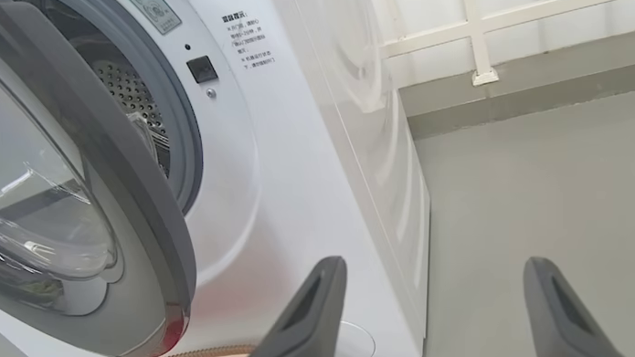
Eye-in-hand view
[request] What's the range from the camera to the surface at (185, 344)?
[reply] ~616mm
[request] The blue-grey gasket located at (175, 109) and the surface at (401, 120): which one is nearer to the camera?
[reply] the blue-grey gasket located at (175, 109)
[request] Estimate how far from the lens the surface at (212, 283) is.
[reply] ~542mm
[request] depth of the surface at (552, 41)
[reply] ~1079mm
